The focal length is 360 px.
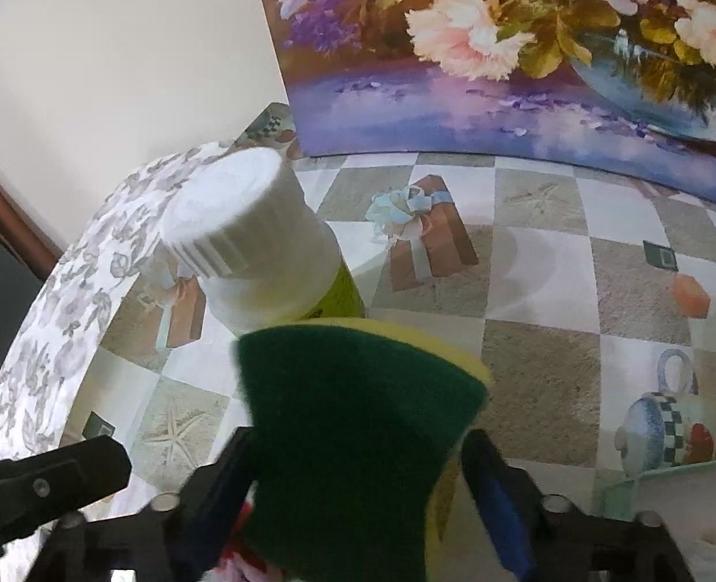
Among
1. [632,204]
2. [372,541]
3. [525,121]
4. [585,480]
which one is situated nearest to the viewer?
[372,541]

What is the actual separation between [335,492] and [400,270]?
5.31 inches

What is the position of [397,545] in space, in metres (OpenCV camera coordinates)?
(0.012, 0.076, 0.086)

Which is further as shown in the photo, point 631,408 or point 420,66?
point 420,66

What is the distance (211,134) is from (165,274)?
284 millimetres

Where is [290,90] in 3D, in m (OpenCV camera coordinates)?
(-0.057, -0.175, 0.268)

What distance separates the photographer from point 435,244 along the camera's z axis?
208 millimetres

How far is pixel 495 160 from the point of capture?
0.246 m

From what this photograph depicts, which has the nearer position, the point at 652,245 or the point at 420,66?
the point at 652,245

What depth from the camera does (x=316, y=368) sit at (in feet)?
0.309

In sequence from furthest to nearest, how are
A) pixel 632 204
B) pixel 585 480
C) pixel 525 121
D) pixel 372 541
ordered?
1. pixel 525 121
2. pixel 632 204
3. pixel 585 480
4. pixel 372 541

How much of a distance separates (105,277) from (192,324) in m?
0.181

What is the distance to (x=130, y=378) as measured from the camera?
0.199 m

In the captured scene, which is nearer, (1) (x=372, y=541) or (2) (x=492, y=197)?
(1) (x=372, y=541)

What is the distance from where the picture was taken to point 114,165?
0.532 meters

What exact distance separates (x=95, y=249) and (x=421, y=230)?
1.286 feet

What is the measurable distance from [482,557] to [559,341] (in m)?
0.106

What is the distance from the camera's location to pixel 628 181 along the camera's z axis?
0.204 meters

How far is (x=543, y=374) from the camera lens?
14.4 cm

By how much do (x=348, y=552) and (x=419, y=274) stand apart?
0.147 metres

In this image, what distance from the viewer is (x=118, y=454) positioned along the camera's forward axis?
0.085 m

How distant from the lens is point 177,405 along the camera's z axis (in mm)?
184

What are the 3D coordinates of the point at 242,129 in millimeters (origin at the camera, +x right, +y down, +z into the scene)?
(-148, -215, 412)
